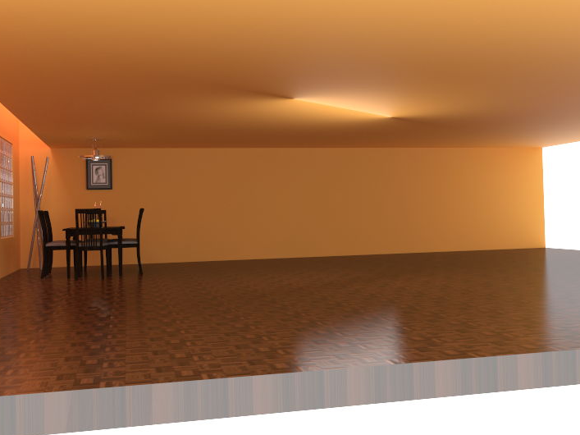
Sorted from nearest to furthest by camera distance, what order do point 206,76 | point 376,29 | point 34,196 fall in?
point 376,29 < point 206,76 < point 34,196

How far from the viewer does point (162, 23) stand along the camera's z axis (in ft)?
12.7

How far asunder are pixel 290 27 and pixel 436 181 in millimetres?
8291

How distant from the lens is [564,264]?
28.2ft

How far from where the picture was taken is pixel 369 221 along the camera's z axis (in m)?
11.6

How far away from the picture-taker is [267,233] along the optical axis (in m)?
11.3

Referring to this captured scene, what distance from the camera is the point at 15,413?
293 centimetres

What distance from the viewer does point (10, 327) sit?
15.7 ft

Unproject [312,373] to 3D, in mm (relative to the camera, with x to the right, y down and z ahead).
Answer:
(98, 678, 3197)

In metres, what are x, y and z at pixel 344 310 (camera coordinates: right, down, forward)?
(0.38, 0.65, 5.11)

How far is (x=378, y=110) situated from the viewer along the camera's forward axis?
7.33m

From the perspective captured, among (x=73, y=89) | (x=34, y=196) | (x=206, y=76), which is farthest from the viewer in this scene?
(x=34, y=196)

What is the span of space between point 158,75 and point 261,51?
3.53ft

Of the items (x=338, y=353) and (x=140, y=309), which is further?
(x=140, y=309)

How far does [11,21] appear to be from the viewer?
12.4 feet

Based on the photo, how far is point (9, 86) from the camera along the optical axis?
18.5ft

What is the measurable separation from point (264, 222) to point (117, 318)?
6.28 metres

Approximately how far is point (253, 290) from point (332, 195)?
512 centimetres

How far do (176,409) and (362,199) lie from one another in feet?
28.8

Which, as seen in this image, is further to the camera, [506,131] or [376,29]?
[506,131]

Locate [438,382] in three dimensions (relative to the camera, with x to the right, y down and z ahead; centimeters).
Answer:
(68, 75, 333)

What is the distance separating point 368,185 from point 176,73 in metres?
6.76
